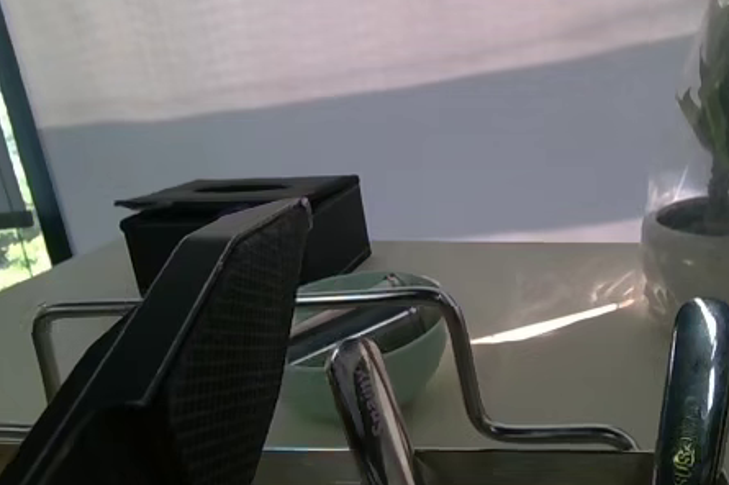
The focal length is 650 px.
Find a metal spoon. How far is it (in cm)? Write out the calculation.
Location: (693, 412)
Endpoints: (659, 430), (725, 440)
Size in the image = √((725 − 659)² + (440 − 430)²) = 67 px
Actual size ≈ 1.0 cm
Depth = focal length × actual size / size in the image = 650 × 1.0 / 67 = 9.7 cm
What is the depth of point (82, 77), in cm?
100.3
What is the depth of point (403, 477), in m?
0.125
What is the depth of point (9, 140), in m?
1.082
